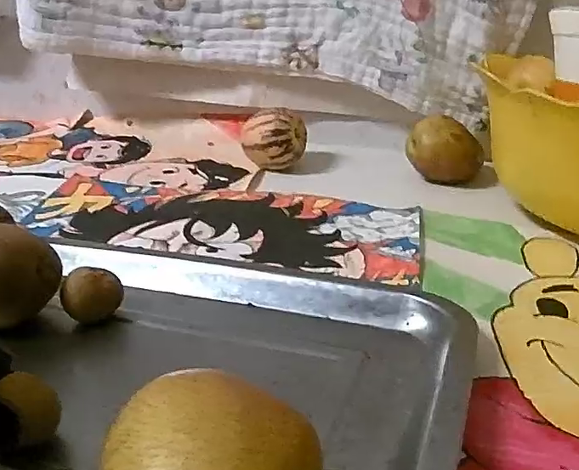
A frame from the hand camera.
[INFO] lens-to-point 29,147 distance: 57 centimetres
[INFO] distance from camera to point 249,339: 28 centimetres
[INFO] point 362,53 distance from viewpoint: 52 centimetres
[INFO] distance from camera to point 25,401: 19 centimetres
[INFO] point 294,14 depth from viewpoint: 53 centimetres
